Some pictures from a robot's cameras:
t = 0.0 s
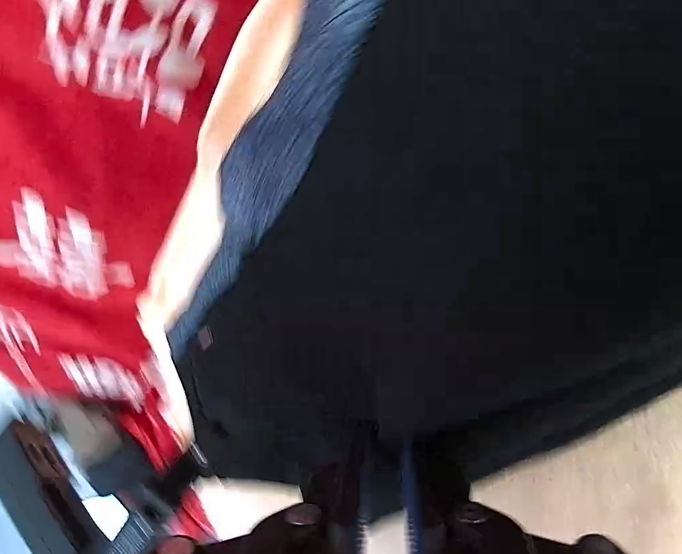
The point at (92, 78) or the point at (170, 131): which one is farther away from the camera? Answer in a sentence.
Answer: The point at (170, 131) is the farther one.
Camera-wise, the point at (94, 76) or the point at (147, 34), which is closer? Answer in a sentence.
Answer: The point at (147, 34) is closer.
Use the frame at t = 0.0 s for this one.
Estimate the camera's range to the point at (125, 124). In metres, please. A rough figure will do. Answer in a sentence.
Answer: I'd estimate 0.30 meters.
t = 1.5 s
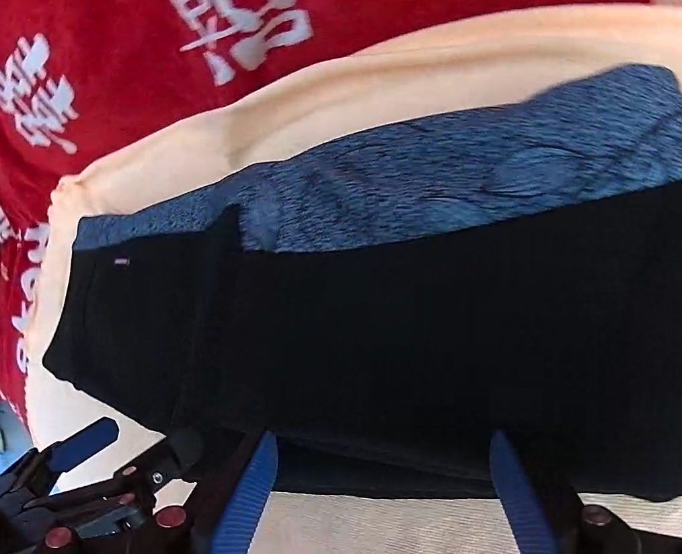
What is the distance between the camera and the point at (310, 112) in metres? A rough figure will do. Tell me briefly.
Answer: Estimated at 0.28 meters.
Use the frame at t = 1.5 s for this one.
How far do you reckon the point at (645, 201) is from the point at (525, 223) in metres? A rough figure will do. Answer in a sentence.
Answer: I get 0.05 meters.
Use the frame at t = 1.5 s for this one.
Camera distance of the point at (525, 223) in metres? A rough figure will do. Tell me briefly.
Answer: Close to 0.14 meters.
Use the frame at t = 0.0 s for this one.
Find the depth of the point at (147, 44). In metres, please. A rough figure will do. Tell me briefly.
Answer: Close to 0.21 meters.
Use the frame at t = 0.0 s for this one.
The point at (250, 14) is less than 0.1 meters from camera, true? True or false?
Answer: false
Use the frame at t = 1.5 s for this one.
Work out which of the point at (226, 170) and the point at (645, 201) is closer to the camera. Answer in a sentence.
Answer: It's the point at (645, 201).
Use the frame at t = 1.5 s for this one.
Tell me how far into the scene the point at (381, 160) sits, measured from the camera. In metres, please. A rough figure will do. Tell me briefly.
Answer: About 0.19 meters from the camera.
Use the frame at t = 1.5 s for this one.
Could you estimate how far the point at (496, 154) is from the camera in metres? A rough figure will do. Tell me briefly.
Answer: About 0.16 meters from the camera.
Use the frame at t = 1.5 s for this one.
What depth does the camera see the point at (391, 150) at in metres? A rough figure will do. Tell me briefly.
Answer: Approximately 0.19 meters.
